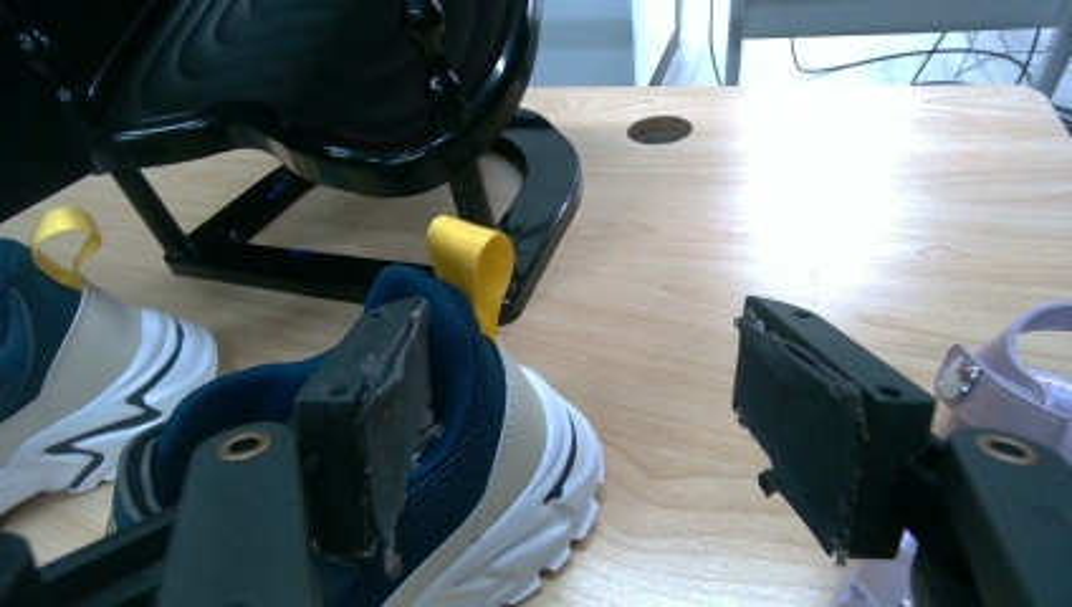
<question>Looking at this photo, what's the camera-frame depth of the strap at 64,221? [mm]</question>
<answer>226</answer>
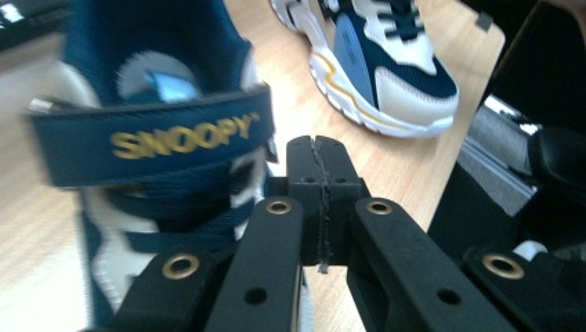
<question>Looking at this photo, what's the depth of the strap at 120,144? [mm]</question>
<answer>79</answer>
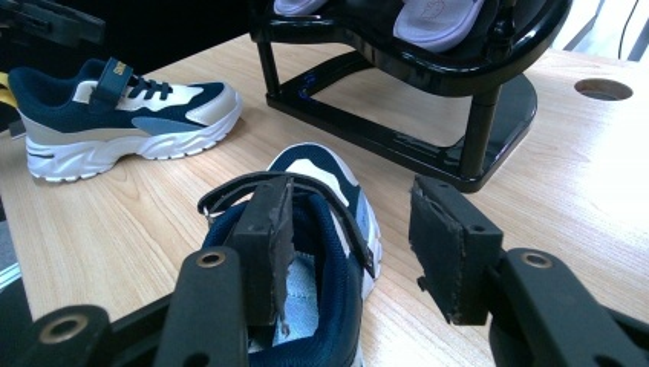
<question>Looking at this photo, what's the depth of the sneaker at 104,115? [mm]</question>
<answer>311</answer>
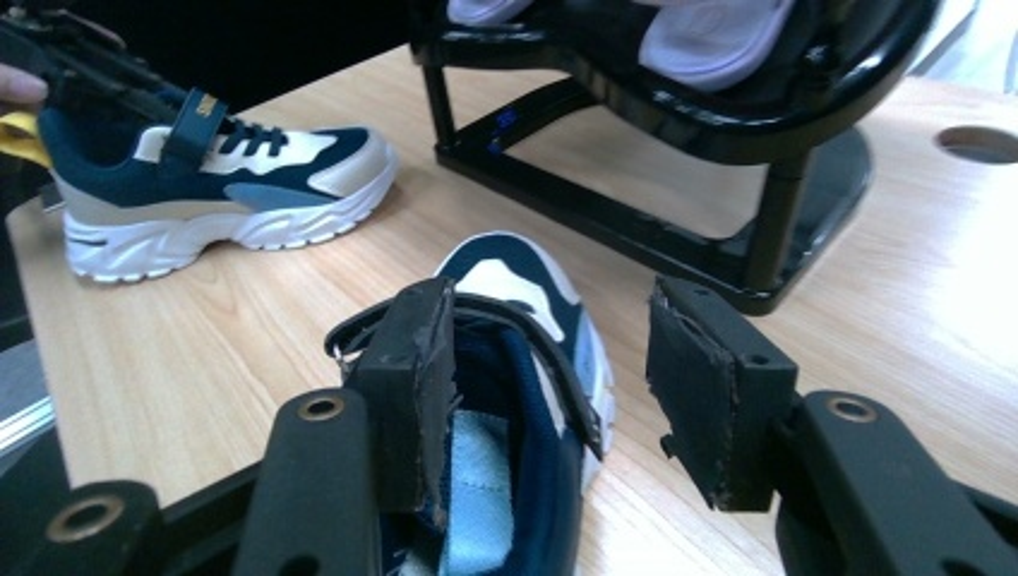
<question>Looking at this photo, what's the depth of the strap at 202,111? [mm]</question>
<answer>313</answer>
